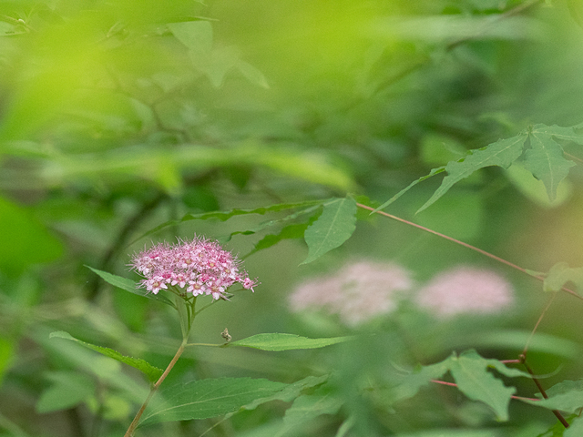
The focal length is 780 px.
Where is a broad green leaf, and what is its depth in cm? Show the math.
Pixel: (232, 213)
Endpoints: (134, 240), (323, 200)
Apparent span = sqrt((323 - 134)^2 + (240 - 200)^2) = 193 px
Physical span ≈ 7.8 cm
Distance = focal length * physical span / apparent span = 780 * 7.8 / 193 = 31.5 cm
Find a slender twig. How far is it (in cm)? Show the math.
Pixel: (465, 245)
Endpoints: (358, 203), (582, 298)
Apparent span = sqrt((582 - 358)^2 + (298 - 203)^2) = 243 px
Physical span ≈ 9.5 cm
Distance = focal length * physical span / apparent span = 780 * 9.5 / 243 = 30.5 cm
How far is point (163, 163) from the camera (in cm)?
19.8
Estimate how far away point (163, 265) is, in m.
0.293
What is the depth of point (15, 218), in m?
0.203
